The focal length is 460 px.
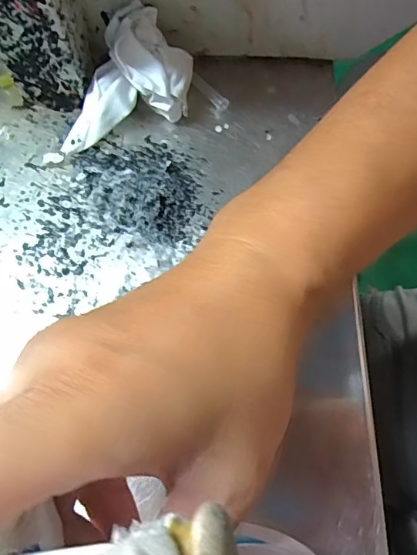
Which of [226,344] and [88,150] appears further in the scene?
[88,150]

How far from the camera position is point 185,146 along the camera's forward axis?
0.878 ft

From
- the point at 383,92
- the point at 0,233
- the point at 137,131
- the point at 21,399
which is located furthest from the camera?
the point at 137,131

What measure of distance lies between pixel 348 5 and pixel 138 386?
251 millimetres

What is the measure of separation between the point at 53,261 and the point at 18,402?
0.498 feet

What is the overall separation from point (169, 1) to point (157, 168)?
94 mm

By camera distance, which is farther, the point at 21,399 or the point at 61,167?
the point at 61,167

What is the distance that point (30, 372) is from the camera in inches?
4.21

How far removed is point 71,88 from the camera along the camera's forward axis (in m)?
0.264

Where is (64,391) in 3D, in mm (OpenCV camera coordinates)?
(-32, 25, 102)

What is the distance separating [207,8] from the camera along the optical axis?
0.257 m

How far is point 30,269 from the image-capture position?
0.239 m

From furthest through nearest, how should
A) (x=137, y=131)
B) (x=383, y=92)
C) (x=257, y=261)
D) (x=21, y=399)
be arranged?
(x=137, y=131)
(x=383, y=92)
(x=257, y=261)
(x=21, y=399)

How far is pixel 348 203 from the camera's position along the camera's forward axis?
0.510 feet

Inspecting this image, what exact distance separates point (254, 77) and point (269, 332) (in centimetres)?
21.1

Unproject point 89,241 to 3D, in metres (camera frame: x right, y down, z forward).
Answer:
(-0.064, -0.020, 0.245)

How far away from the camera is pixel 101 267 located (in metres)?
0.239

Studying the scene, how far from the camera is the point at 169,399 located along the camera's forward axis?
108 mm

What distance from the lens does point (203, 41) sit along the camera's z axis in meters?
0.279

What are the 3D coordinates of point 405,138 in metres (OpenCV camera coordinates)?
(0.072, -0.051, 0.164)

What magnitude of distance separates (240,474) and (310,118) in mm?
220

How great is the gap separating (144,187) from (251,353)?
0.487 feet
